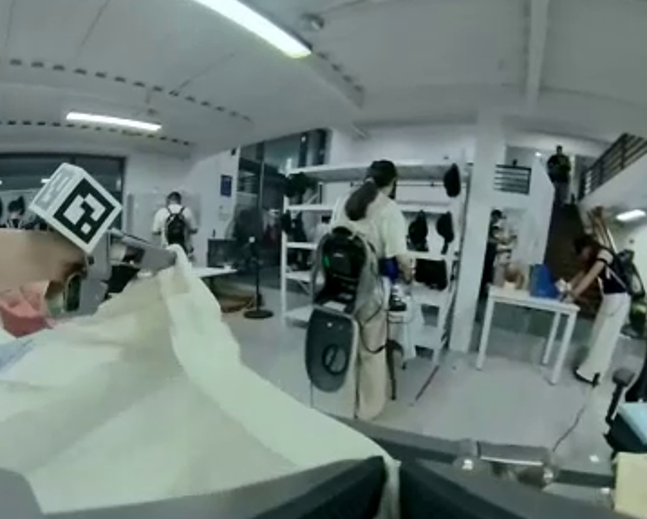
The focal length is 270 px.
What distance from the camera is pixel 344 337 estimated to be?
131.8 centimetres

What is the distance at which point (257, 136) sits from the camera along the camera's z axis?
4.349 m

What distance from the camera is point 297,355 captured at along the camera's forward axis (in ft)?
8.373

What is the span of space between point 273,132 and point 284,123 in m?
0.230

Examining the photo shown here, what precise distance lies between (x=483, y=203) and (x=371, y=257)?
1.948 meters

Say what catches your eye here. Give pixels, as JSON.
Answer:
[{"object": "cream cloth", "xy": [140, 402]}]

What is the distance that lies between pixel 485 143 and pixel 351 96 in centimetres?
158.3

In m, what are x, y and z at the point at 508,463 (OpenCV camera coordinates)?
(0.141, 0.160, 0.141)

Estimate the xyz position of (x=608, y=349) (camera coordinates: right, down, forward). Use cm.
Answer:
(252.3, 68.7, 149.3)

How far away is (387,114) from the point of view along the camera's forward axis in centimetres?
312.2

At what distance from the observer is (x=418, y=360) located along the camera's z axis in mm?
2351

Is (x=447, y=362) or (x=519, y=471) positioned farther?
(x=447, y=362)

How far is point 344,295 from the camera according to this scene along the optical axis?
1.353 meters

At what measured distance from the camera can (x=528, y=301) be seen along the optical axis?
6.071 feet

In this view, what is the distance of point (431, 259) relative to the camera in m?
2.246

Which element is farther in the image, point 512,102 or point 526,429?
point 512,102

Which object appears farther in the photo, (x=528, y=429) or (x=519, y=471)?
(x=528, y=429)

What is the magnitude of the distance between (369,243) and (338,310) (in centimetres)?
35.4
